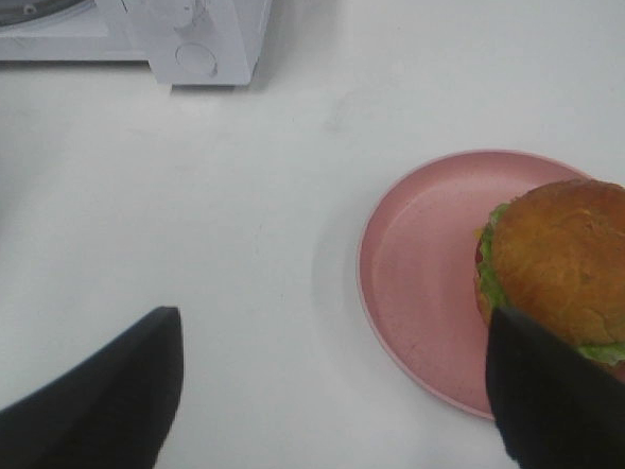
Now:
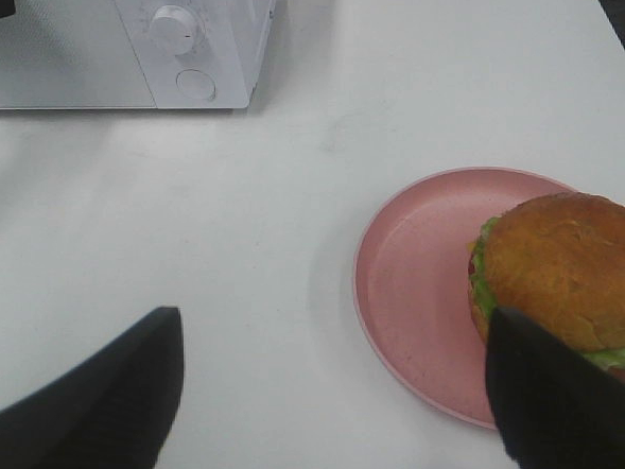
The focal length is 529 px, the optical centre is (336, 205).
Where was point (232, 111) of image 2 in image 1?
[234, 88]
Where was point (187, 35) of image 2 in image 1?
[186, 7]
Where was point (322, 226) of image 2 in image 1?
[325, 209]
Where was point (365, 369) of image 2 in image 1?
[368, 356]
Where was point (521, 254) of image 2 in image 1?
[531, 244]
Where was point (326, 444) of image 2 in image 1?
[327, 431]
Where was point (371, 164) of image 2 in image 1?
[377, 145]
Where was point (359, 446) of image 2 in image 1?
[360, 434]
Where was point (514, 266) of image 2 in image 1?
[523, 257]
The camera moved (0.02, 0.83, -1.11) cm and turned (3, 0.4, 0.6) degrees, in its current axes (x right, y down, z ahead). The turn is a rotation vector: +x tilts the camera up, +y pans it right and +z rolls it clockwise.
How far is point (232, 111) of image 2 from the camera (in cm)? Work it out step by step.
Match in image 1: (234, 88)
Lens distortion: small
Without the rotation = (234, 88) rotated by (-3, -0.4, -0.6) degrees = (230, 118)
Disparity in y = 118 - 111 = 7 px, too small to triangulate
Estimated depth ≈ 55.0 cm
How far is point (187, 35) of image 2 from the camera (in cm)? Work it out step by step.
Match in image 1: (186, 7)
Lens distortion: small
Without the rotation = (186, 7) rotated by (-3, -0.4, -0.6) degrees = (183, 39)
Disparity in x = 183 - 187 = -4 px, too small to triangulate
Estimated depth ≈ 44.5 cm
